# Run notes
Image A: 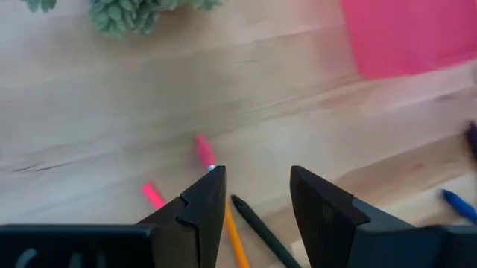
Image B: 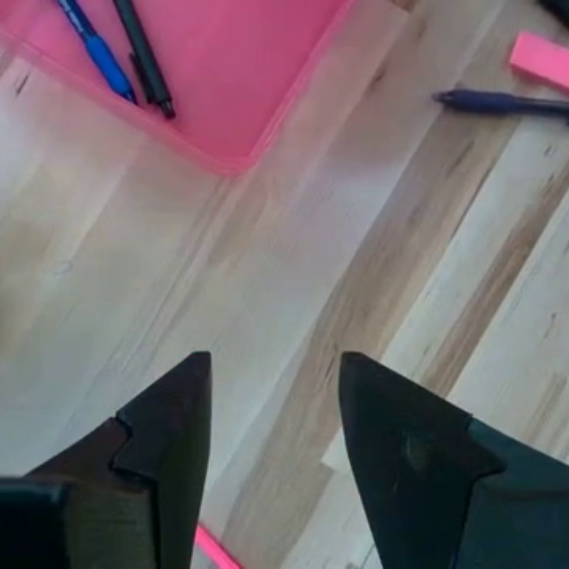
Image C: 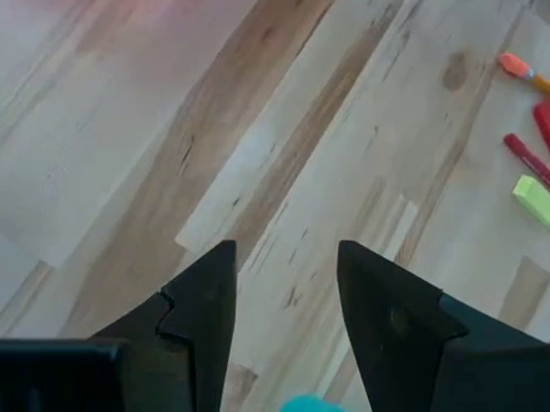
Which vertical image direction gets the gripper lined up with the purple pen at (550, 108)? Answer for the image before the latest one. Up.
